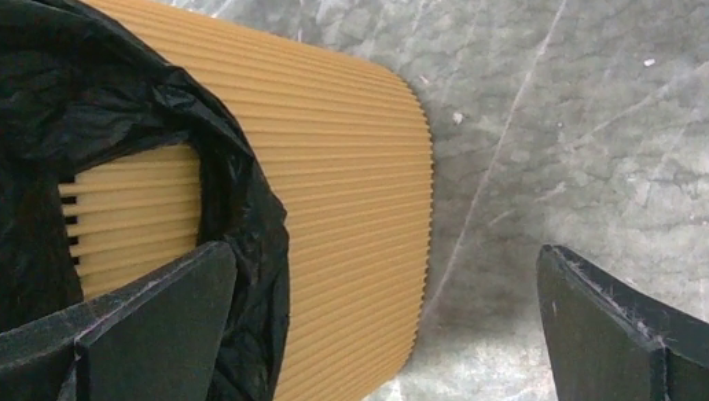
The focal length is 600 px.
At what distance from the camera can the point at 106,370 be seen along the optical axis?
9.2 centimetres

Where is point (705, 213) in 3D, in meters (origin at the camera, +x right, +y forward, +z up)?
(0.149, 0.240, -0.006)

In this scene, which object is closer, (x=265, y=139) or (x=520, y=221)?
(x=265, y=139)

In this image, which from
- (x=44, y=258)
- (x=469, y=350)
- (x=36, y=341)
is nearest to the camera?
(x=36, y=341)

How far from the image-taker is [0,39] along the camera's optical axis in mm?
120

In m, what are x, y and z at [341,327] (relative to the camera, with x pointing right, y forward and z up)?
(-0.005, 0.269, -0.056)

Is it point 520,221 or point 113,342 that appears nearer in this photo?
point 113,342

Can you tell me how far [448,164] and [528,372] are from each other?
115 mm

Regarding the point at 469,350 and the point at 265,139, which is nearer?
the point at 265,139

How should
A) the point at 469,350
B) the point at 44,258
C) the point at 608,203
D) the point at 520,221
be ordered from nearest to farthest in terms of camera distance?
the point at 44,258 → the point at 608,203 → the point at 520,221 → the point at 469,350

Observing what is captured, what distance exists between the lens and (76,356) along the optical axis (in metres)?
0.085

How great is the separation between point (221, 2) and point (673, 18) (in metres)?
0.297

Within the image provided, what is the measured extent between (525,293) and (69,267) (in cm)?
21.8

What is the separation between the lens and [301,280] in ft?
0.788

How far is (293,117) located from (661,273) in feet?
0.568

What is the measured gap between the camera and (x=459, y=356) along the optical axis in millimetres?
322

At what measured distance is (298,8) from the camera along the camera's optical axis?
37.6 cm

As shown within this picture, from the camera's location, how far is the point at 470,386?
32.0 centimetres

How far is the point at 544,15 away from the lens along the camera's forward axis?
276 millimetres

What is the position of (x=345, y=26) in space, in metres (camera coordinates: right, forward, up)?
(-0.005, 0.354, 0.104)

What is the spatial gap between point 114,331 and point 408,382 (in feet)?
0.897

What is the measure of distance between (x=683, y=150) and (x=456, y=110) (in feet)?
0.372

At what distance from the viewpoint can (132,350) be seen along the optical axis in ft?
0.329
